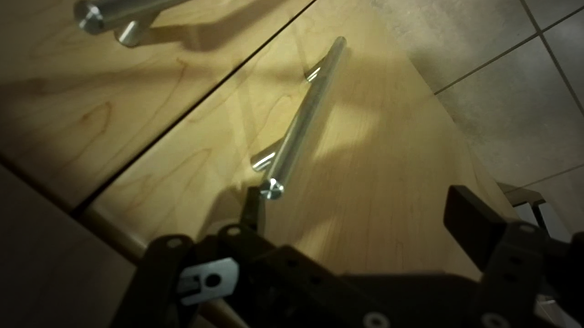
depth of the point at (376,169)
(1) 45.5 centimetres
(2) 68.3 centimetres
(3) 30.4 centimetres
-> 3
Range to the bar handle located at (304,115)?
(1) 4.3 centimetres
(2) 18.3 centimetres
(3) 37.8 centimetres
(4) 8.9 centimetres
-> 2
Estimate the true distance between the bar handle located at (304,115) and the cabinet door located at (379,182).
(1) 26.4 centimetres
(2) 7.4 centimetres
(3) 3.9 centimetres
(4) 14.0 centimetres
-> 4
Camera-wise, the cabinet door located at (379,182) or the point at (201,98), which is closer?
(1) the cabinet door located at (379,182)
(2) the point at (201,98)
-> 2
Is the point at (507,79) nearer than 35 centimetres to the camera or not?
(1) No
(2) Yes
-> 1
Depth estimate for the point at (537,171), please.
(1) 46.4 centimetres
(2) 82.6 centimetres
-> 2
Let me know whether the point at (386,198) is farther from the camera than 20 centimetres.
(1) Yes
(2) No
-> 1
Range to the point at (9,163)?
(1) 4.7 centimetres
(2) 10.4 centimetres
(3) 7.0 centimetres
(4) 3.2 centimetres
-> 2
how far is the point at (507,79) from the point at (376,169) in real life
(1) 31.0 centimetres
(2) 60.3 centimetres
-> 2
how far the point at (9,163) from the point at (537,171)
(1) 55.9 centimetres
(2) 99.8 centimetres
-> 2
